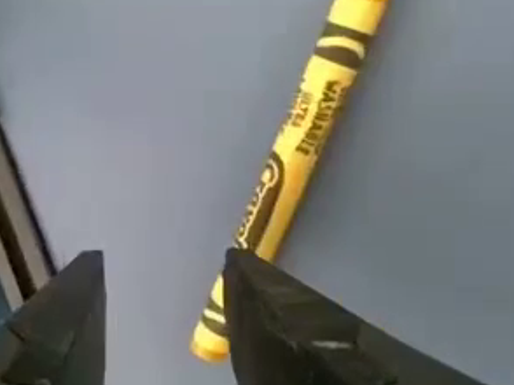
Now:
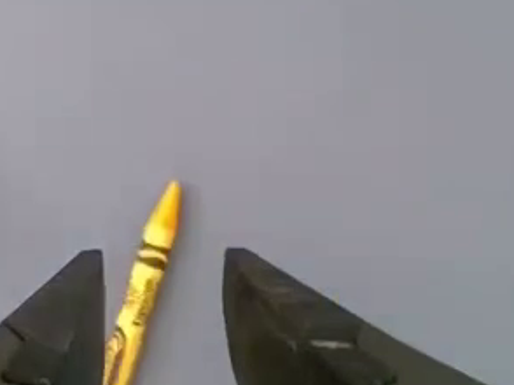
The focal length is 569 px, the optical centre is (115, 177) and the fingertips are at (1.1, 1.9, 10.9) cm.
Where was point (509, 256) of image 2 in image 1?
out of view
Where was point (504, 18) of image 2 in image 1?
out of view
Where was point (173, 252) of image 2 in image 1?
[377, 36]
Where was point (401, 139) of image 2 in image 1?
out of view
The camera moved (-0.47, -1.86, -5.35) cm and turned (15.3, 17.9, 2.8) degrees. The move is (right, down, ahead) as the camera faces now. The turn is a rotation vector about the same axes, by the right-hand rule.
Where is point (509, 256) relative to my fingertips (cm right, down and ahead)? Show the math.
In image 1: out of view, so can't triangulate
Depth by eye ≈ 14.7 cm
Right of the camera = (x − centre x) × depth / focal length = (509 − 115) × 14.7 / 569 = 10.2 cm
Down from the camera = (y − centre y) × depth / focal length = (256 − 177) × 14.7 / 569 = 2.0 cm
From the fingertips = (right, down, depth) − fingertips = (10.2, 2.0, 14.7) − (1.1, 1.9, 10.9) = (9.1, 0.1, 3.8) cm
Between the fingers? no
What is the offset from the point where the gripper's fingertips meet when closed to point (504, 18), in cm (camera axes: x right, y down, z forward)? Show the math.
In image 1: out of view, so can't triangulate
Depth by eye ≈ 15.0 cm
Right of the camera = (x − centre x) × depth / focal length = (504 − 115) × 15.0 / 569 = 10.3 cm
Down from the camera = (y − centre y) × depth / focal length = (18 − 177) × 15.0 / 569 = -4.2 cm
From the fingertips = (right, down, depth) − fingertips = (10.3, -4.2, 15.0) − (1.1, 1.9, 10.9) = (9.2, -6.1, 4.1) cm
Between the fingers? no
